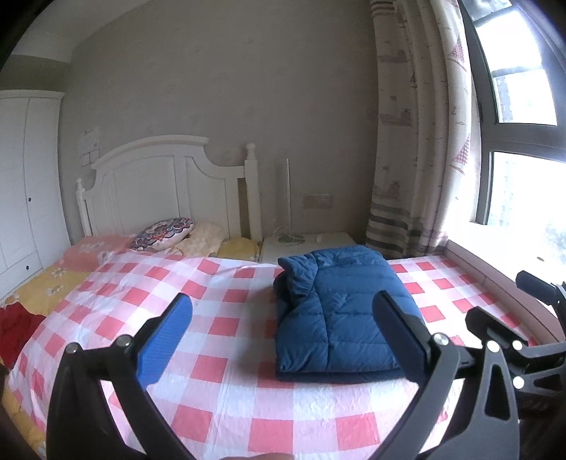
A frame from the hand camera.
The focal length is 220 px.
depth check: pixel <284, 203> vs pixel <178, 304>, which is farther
pixel <284, 203>
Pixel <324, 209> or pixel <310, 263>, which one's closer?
pixel <310, 263>
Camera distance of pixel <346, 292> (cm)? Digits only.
34.2
